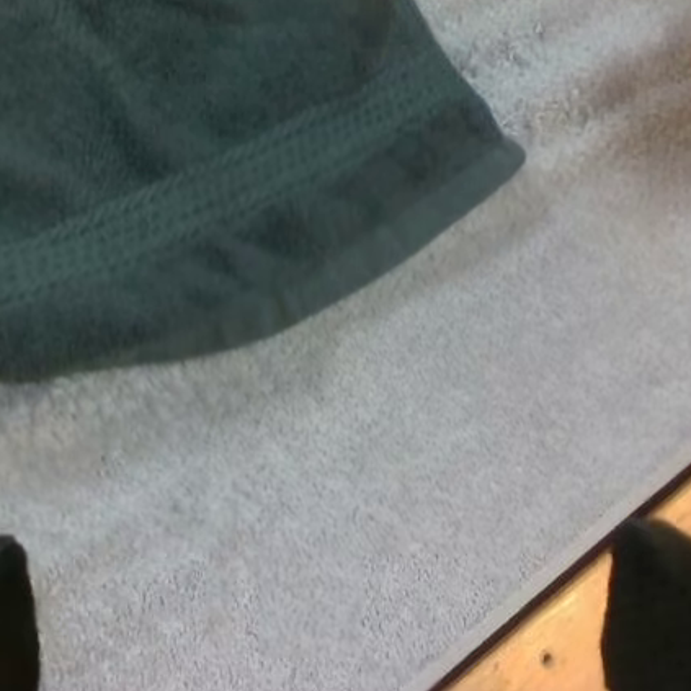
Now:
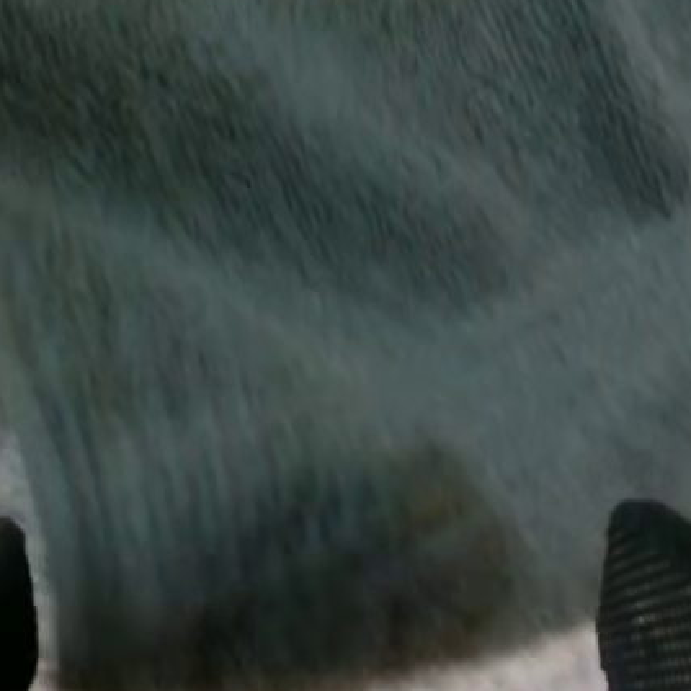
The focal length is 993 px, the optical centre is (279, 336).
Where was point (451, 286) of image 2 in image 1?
[31, 211]
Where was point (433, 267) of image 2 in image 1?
[20, 202]
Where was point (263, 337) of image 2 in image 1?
out of view
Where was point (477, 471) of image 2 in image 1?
[53, 294]
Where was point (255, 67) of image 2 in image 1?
out of view
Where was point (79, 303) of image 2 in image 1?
out of view
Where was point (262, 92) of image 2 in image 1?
out of view
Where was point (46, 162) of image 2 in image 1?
out of view
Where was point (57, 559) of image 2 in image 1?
out of view
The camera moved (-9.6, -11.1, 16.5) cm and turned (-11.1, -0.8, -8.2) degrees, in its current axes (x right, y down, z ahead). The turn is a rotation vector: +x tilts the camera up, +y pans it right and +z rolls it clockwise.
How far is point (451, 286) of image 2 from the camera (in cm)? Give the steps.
In image 1: (31, 211)
Lens distortion: small
With the camera's turn undone = (31, 211) rotated by (11.1, 0.8, 8.2) degrees = (70, -26)
Shift in x = 70 - 451 = -381 px
Pixels from centre = 70 - 279 = -209 px
Depth = (focal length * move right - pixels from centre * move ahead) / shift = (993 * (-9.6) - (-209) * 16.5) / (-381) = (-9532.8 - (-3448.5)) / (-381) = -6084.3 / (-381) = 16.0 cm
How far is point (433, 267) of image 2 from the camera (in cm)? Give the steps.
In image 1: (20, 202)
Lens distortion: small
With the camera's turn undone = (20, 202) rotated by (11.1, 0.8, 8.2) degrees = (59, -37)
Shift in x = 59 - 433 = -374 px
Pixels from centre = 59 - 279 = -220 px
Depth = (focal length * move right - pixels from centre * move ahead) / shift = (993 * (-9.6) - (-220) * 16.5) / (-374) = (-9532.8 - (-3630)) / (-374) = -5902.8 / (-374) = 15.8 cm
